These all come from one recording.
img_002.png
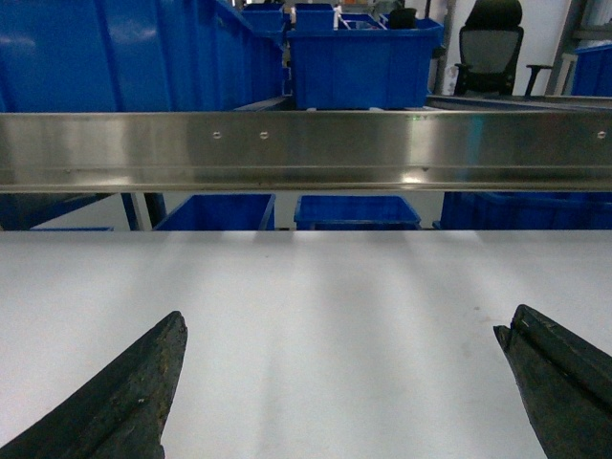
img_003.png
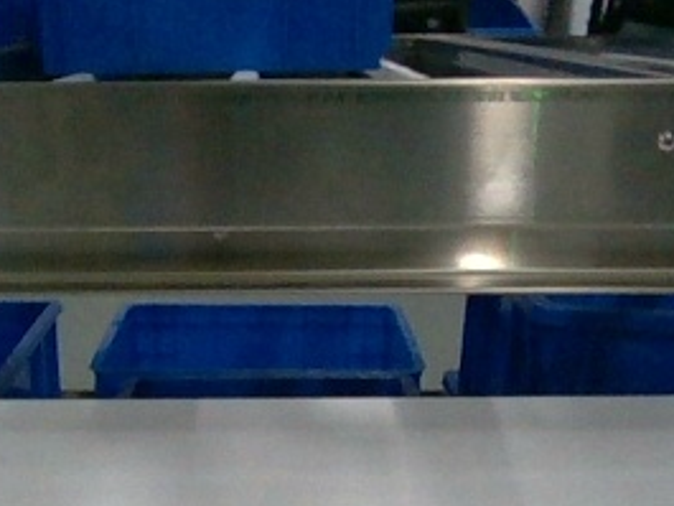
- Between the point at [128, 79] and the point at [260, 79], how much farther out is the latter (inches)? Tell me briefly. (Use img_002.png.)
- The point at [260, 79] sits 17.3 inches further back.
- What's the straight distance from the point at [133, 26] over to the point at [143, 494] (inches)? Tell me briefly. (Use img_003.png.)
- Roughly 23.1 inches in a straight line.
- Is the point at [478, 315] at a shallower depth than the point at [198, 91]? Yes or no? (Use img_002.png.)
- yes
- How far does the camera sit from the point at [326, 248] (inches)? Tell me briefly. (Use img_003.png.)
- That's 19.8 inches.
